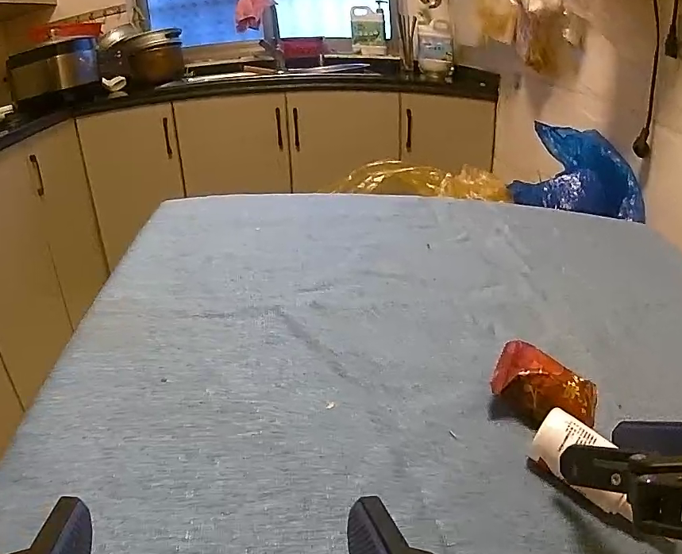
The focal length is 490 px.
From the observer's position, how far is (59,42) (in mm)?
1307

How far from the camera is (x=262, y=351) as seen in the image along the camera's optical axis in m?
0.30

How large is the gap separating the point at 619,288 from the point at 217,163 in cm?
138.3

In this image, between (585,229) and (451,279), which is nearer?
(451,279)

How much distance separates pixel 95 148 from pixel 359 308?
1.49m

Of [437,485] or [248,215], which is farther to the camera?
[248,215]

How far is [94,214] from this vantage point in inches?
63.29

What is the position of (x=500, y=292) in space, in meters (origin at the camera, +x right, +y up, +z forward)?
(0.134, -0.008, 0.395)

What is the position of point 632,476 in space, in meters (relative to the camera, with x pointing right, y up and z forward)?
(0.126, -0.071, 0.164)

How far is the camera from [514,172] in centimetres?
147.0

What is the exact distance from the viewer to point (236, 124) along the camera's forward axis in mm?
1523

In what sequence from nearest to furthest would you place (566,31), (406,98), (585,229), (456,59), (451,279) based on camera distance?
(451,279), (585,229), (566,31), (406,98), (456,59)

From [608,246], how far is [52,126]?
148.3 cm

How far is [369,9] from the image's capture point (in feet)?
6.18

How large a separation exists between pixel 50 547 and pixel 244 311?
0.27 meters

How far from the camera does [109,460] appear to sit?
0.21 metres

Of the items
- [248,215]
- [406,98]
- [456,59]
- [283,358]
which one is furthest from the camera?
[456,59]

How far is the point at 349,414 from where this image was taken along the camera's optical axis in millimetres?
257

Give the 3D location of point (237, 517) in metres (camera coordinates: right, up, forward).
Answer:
(-0.042, -0.104, 0.191)

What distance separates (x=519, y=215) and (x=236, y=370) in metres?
0.43

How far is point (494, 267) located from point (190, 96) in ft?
4.36

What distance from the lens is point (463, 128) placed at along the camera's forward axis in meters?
1.58

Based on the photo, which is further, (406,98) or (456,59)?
(456,59)
